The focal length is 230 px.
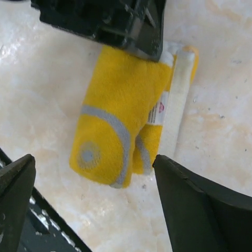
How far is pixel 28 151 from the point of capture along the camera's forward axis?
8.47 inches

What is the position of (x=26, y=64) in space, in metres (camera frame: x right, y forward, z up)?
(-0.095, 0.206, 0.059)

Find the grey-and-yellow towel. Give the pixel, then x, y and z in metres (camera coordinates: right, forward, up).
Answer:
(118,105), at (-0.006, 0.168, 0.015)

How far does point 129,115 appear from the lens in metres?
0.171

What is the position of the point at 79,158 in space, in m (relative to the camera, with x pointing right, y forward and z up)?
(-0.035, 0.167, -0.025)

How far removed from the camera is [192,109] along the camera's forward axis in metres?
0.226

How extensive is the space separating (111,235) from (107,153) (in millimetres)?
116

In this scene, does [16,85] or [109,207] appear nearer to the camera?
[16,85]

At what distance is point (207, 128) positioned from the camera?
0.751ft

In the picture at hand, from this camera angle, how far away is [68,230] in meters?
0.228

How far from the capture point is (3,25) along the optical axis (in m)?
0.201

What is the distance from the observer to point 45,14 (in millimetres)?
127

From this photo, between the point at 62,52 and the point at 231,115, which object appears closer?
the point at 62,52

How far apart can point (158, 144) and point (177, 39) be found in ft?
0.324

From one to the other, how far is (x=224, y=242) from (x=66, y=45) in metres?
0.196

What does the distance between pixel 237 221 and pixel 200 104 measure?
17.2 centimetres

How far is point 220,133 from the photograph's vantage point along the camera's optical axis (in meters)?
0.231

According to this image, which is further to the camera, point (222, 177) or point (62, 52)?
point (222, 177)
